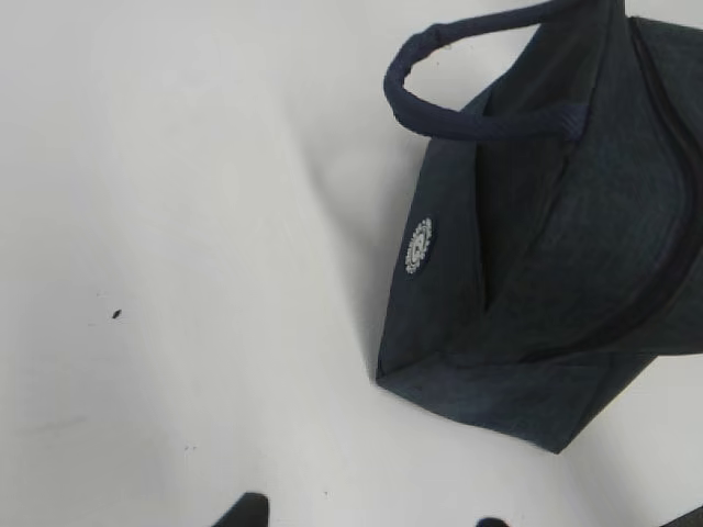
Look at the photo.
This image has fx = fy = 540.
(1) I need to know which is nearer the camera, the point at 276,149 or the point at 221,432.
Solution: point at 221,432
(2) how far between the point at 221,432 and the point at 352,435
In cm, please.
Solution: 7.5
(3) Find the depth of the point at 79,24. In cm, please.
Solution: 40.6
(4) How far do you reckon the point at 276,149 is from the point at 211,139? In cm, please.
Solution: 4.6
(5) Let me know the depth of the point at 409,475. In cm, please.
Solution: 31.0
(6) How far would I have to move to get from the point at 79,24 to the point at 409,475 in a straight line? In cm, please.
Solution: 39.2
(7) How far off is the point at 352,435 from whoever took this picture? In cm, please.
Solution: 31.7
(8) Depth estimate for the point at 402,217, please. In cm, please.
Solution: 38.4
